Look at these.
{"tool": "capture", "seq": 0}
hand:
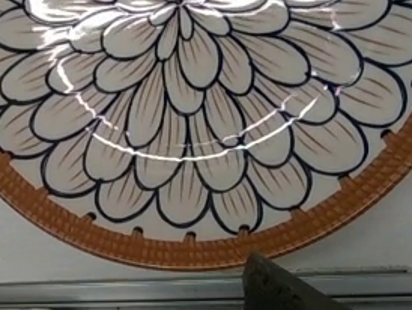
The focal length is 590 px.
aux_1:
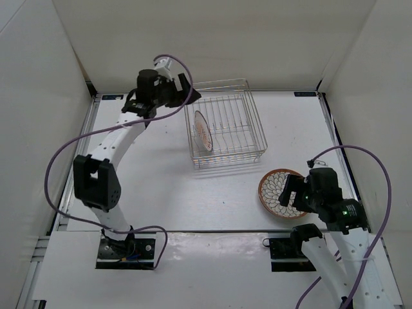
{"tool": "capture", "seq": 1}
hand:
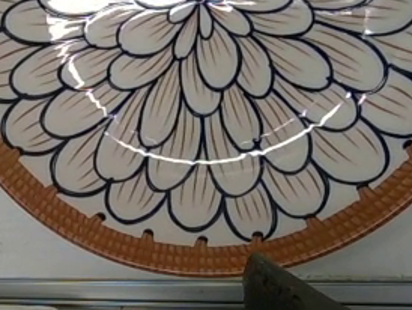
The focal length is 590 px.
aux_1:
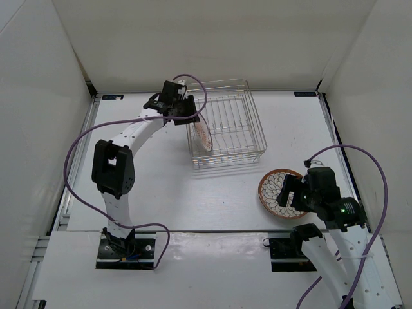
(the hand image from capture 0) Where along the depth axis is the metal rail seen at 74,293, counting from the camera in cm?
28.9 cm
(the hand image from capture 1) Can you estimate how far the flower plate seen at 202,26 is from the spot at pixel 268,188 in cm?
6.9 cm
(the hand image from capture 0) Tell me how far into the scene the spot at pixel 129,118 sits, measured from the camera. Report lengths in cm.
25.0 cm
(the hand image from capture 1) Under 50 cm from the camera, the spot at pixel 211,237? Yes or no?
yes
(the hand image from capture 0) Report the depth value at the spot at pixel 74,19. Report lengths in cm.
24.6 cm
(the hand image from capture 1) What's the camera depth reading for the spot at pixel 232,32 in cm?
24.0 cm
